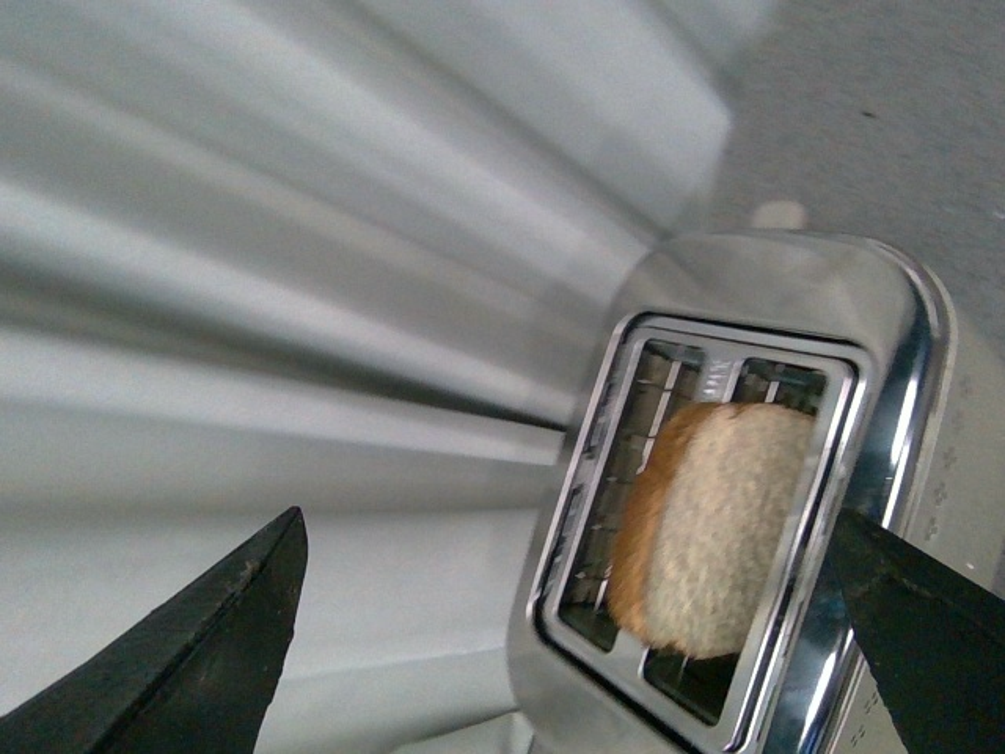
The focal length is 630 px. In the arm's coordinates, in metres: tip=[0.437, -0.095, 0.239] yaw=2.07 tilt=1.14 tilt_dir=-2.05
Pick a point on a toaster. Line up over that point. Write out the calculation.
Toaster: pixel (833, 329)
Spot straight below the gripper: (908, 563)
Offset right in the picture ≈ -0.010 m
Offset up in the picture ≈ 0.083 m
Picture right, in the arm's axes = (cos(yaw), sin(yaw)) = (cos(2.07), sin(2.07)) = (-0.479, 0.878)
Picture up, in the arm's axes = (-sin(yaw), cos(yaw)) = (-0.878, -0.479)
Move = offset right × picture right + offset up × picture up = -0.010 × (-0.479, 0.878) + 0.083 × (-0.878, -0.479) = (-0.068, -0.049) m
Goal = tip + move = (0.437, -0.095) + (-0.068, -0.049) = (0.369, -0.144) m
Distance to move = √((-0.068)² + (-0.049)²) = 0.084 m
Lined up before moving (within 0.02 m)? 0.084 ≥ 0.02, so no
